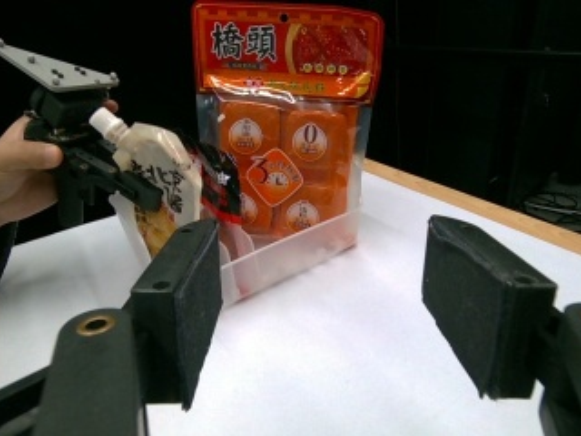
- depth from camera for the spot at pixel column 520, row 175
- About 161.8 cm from the camera.
- Find the distance between the cream pouch seen at column 177, row 168 and the spot at pixel column 502, row 109.
- roughly 151.7 cm
- Quick one: depth of the cream pouch seen at column 177, row 168?
- Close to 29.9 cm.
- please estimate depth for the spot at pixel column 394, row 317
- About 33.9 cm from the camera.
- Which one is closer to the lens, the spot at pixel column 502, row 109 or the spot at pixel column 467, row 404, in this image?
- The spot at pixel column 467, row 404 is nearer.
- Is the spot at pixel column 246, row 140 or the spot at pixel column 2, row 138 the nearer one?
- the spot at pixel column 2, row 138
